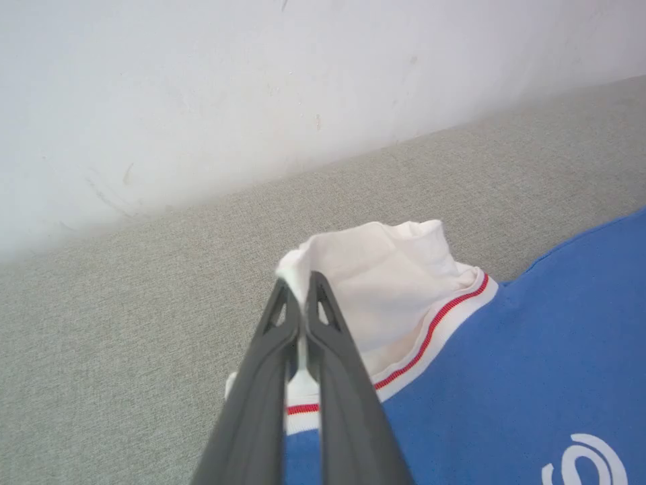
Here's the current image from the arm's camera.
[request] depth of the scuffed white wall at column 155, row 101
Answer in millimetres.
[reply] 319 mm
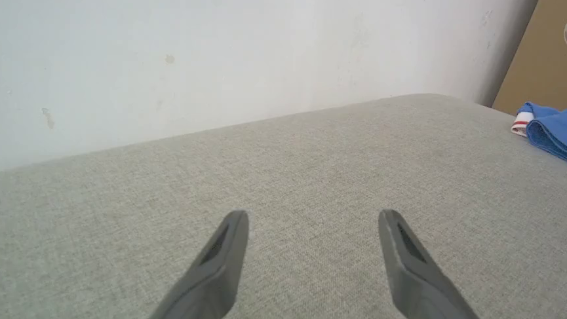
[request] depth of the white wall at column 170, row 31
Answer in millimetres.
[reply] 379 mm
